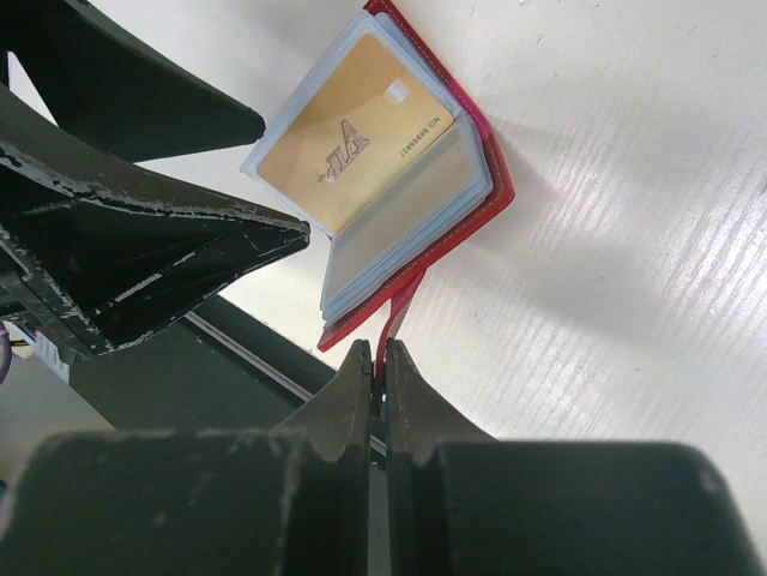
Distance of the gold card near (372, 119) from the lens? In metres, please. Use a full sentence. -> In camera coordinates, the gold card near (372, 119) has a depth of 0.222 metres.
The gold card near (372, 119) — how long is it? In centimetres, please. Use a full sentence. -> The longest side of the gold card near (372, 119) is approximately 8.9 centimetres.
